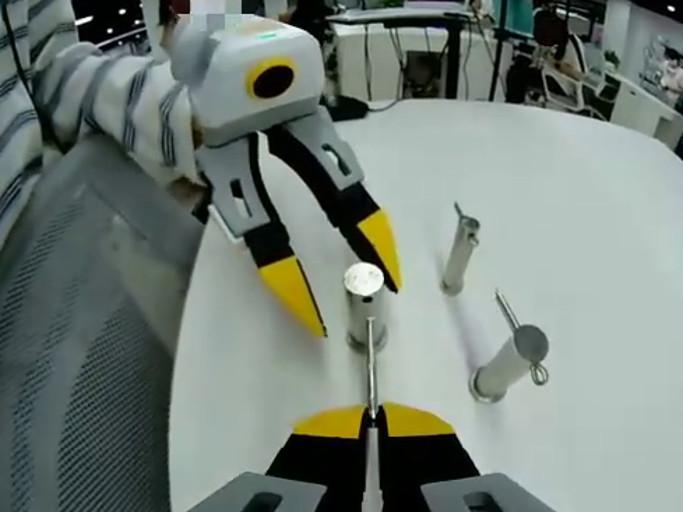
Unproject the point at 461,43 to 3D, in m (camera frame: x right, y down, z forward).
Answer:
(0.728, -1.388, 1.430)

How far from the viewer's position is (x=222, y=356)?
0.622 ft

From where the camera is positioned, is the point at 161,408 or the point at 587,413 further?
the point at 161,408

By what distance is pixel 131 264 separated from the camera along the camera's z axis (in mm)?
210

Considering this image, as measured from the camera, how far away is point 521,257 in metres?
0.219

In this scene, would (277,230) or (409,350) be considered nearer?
(277,230)

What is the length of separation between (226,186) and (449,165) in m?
0.257

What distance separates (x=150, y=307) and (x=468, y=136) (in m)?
0.433

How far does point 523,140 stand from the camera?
0.362 metres

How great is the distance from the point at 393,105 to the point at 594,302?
0.427 metres

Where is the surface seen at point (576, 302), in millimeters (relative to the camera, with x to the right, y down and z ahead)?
(189, 34, 183)

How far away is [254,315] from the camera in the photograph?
210 mm

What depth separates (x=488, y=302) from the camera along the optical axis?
0.641 feet

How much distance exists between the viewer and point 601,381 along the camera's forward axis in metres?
0.136

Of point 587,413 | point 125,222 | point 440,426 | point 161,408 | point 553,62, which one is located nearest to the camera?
point 440,426

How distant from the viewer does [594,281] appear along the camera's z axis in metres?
0.192

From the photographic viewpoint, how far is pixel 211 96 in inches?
4.84

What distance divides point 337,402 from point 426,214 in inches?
7.16

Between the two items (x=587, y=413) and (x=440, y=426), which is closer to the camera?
(x=440, y=426)

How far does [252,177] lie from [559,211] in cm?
29.8

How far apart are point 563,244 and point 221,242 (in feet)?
1.073

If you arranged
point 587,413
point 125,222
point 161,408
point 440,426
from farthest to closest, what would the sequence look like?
point 125,222 → point 161,408 → point 587,413 → point 440,426

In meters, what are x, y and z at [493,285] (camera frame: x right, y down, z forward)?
(0.116, 0.021, 0.204)
